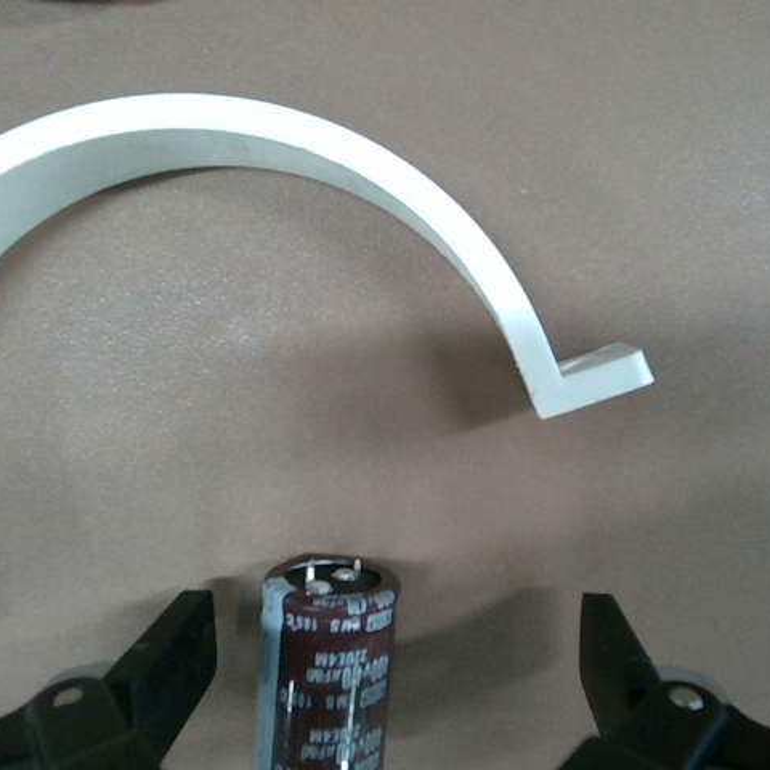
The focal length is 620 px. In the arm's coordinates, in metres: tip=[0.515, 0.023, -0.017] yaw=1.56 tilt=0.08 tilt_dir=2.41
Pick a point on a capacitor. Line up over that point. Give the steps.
Capacitor: pixel (331, 666)
Going straight down, the gripper lands at: (397, 626)
Offset right in the picture ≈ -0.013 m
Offset up in the picture ≈ 0.008 m (measured in the arm's xy plane; from this camera angle, the point appears below the landing spot)
Picture right, in the arm's axes = (cos(yaw), sin(yaw)) = (cos(1.56), sin(1.56)) = (0.011, 1.000)
Picture up, in the arm's axes = (-sin(yaw), cos(yaw)) = (-1.000, 0.011)
Move = offset right * picture right + offset up * picture up = -0.013 * (0.011, 1.000) + 0.008 * (-1.000, 0.011) = (-0.008, -0.013) m
Target = tip + move = (0.515, 0.023) + (-0.008, -0.013) = (0.507, 0.010) m
Length of the move = sqrt((-0.008)^2 + (-0.013)^2) = 0.015 m
Lined up before the move (within 0.02 m)? 0.015 < 0.02, so yes
